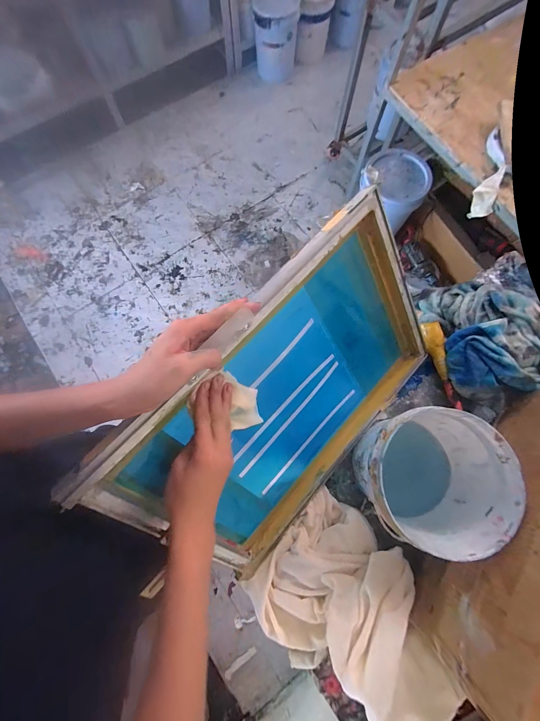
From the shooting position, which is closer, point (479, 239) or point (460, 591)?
point (460, 591)

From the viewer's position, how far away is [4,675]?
0.33 metres

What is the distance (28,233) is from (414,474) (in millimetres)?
2362

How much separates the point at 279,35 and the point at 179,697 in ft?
9.81

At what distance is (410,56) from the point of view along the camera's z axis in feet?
3.90

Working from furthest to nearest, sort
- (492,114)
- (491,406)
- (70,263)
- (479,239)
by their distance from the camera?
1. (70,263)
2. (479,239)
3. (492,114)
4. (491,406)

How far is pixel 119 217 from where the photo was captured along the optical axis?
1.79m

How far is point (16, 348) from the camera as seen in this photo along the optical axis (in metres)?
1.59

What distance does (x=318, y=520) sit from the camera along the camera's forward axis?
554 millimetres

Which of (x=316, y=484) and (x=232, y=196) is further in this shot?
(x=232, y=196)

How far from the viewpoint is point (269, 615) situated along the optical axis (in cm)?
51.5

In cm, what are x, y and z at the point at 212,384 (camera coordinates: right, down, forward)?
(-8.0, 3.3, 40.0)

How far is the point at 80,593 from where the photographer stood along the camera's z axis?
0.40 meters

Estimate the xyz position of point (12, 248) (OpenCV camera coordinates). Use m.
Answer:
(-1.553, -0.673, 1.732)

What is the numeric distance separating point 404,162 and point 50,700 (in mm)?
1847

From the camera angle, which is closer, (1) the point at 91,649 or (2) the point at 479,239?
(1) the point at 91,649

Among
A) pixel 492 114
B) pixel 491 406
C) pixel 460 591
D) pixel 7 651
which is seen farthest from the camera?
pixel 492 114

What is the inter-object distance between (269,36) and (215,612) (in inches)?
133.48

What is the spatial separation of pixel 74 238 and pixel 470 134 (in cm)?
202.0

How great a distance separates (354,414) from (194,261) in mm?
1471

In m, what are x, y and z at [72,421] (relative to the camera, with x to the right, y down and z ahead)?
(-0.213, 0.065, 0.309)

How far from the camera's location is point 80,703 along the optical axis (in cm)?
32.2

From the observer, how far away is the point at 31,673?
338mm
